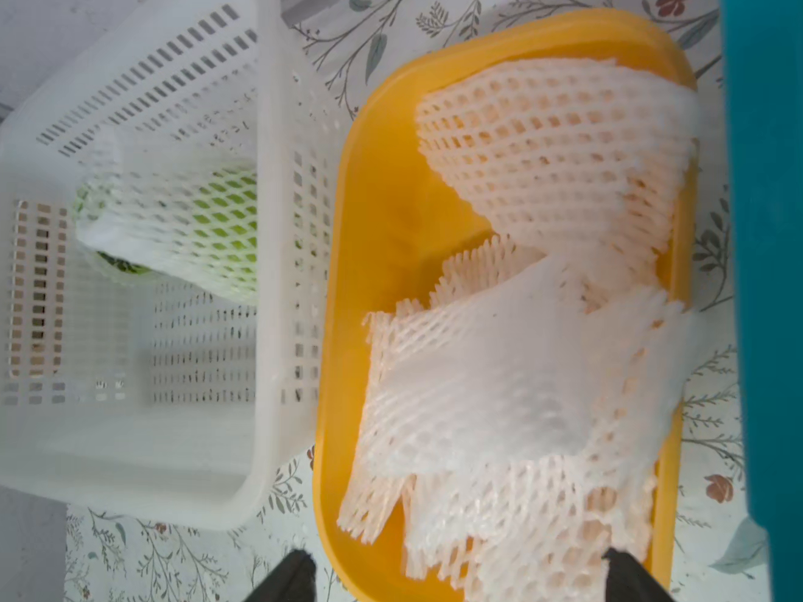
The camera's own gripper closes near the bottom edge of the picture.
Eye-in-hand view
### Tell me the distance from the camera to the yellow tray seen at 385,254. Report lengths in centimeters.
Roughly 23.7 centimeters from the viewpoint.

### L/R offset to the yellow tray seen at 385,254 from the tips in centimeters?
My estimate is 4.5 centimeters left.

